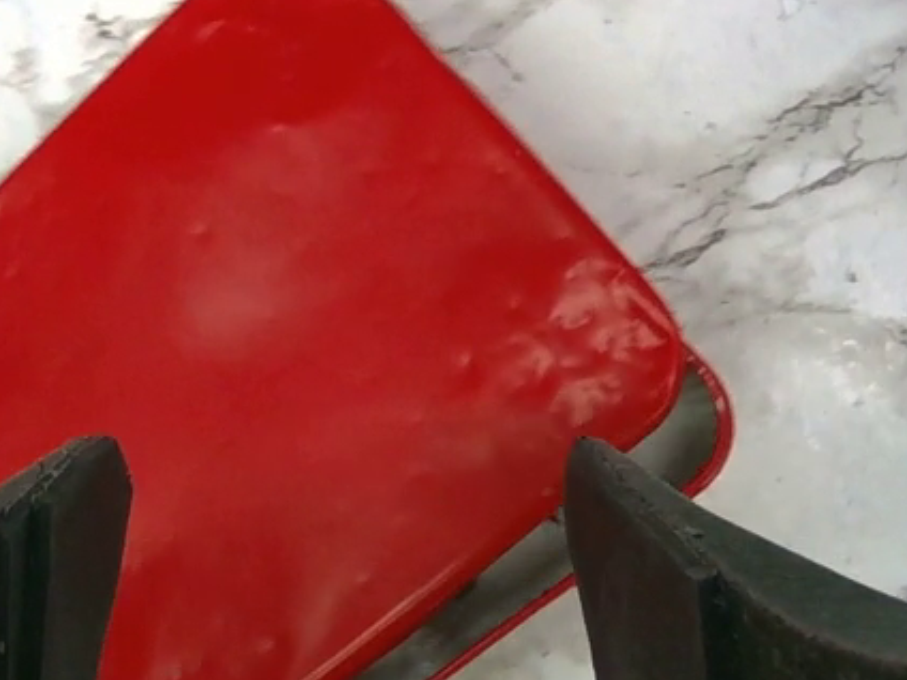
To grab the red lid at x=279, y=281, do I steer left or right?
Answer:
Left.
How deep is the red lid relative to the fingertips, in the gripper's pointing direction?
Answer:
0.093 m.
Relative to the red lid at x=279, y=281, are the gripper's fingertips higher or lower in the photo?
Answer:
Lower.
